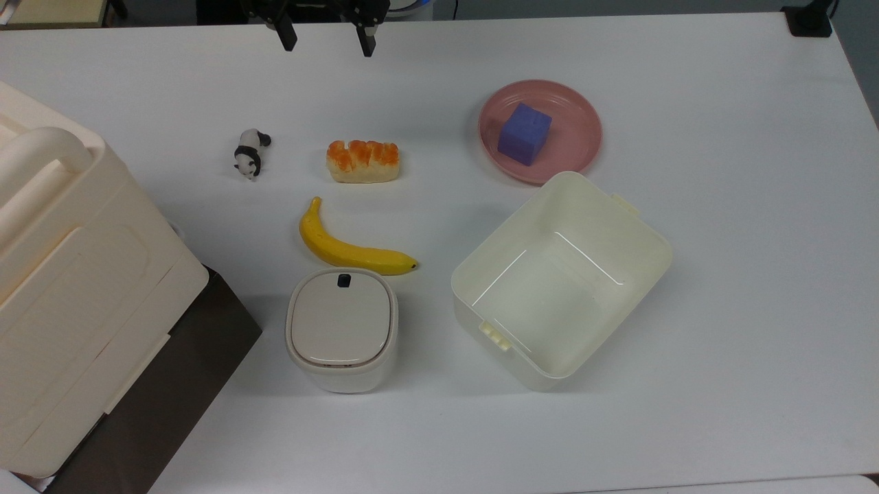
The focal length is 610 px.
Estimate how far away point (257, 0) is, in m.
0.629
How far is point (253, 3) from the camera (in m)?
0.615
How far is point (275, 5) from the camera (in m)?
0.603
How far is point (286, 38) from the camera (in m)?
0.652
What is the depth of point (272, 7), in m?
0.606
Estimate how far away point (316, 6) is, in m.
0.601
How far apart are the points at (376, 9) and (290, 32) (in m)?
0.126
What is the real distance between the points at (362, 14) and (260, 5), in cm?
11.2
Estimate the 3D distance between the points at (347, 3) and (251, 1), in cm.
10.2
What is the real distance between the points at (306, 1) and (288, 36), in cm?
7.0
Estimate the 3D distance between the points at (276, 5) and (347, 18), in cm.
7.2
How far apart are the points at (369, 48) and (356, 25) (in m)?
0.035
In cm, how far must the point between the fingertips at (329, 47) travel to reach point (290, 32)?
4.5
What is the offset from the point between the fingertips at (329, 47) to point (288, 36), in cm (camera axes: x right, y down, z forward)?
-4.4, -1.1, -0.3
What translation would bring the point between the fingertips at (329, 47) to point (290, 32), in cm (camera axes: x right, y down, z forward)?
-4.3, -1.6, 0.0
